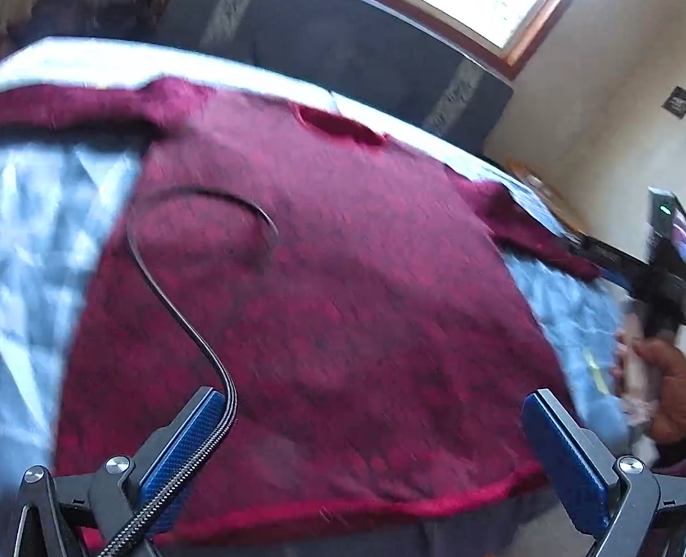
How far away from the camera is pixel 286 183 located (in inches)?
14.46

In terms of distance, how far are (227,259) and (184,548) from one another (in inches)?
8.10

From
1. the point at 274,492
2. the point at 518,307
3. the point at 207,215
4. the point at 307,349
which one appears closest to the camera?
the point at 274,492

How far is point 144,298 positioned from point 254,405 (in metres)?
0.103

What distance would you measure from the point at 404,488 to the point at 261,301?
0.543 ft

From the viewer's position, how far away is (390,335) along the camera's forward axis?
284 mm

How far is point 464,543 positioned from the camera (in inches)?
7.53

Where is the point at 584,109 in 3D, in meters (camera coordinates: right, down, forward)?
(1.450, -1.062, 1.572)

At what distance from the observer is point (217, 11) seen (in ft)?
3.323

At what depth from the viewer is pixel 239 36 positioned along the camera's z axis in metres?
1.097

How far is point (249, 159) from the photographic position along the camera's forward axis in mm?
367

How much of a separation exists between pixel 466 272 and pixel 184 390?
0.326 m

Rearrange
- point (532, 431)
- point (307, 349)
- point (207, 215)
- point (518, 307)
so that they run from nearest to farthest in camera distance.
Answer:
point (532, 431) < point (307, 349) < point (207, 215) < point (518, 307)

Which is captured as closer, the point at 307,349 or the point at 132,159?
the point at 307,349

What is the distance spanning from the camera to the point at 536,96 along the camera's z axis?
1541 millimetres

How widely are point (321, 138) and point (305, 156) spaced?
0.252ft

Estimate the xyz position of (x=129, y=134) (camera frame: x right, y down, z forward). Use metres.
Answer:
(-0.246, -0.163, 0.317)

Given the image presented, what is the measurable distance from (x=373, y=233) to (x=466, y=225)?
17.2 cm

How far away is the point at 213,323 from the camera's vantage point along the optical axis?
22.2cm

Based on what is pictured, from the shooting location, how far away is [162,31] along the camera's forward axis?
1.001 meters

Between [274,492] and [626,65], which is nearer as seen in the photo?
[274,492]

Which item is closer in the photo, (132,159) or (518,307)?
(132,159)

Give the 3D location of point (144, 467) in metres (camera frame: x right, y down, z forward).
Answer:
(-0.049, 0.045, 0.065)
